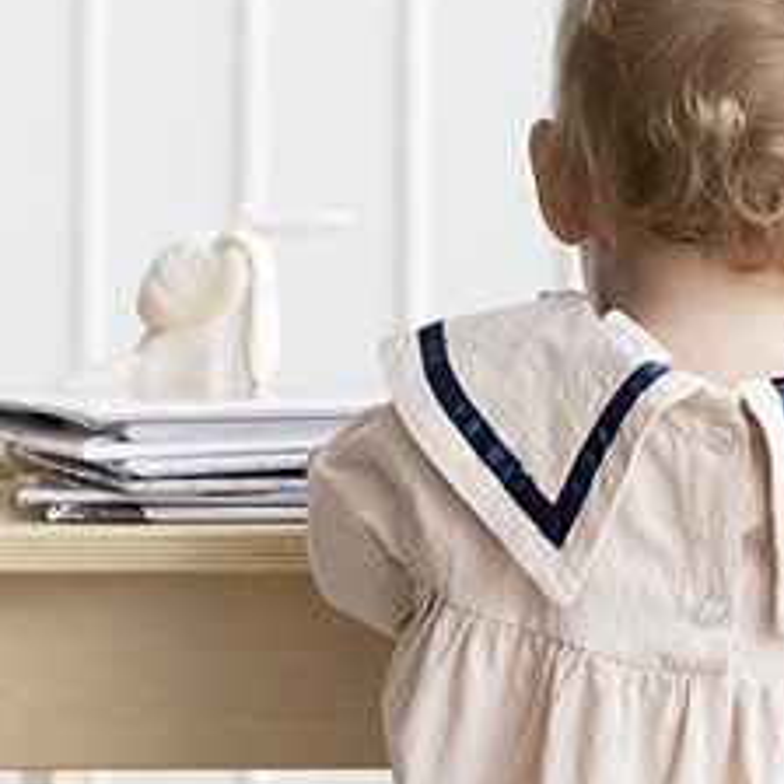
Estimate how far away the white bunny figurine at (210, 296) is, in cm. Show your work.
Endpoints: (70, 386), (350, 219)
Actual span ≈ 14.3 cm
Span in pixels = √((350 − 70)² + (386 − 219)²) = 326 px
Focal length ≈ 5260 px
Depth = focal length × actual span / span in pixels = 5260 × 14.3 / 326 = 230.7 cm
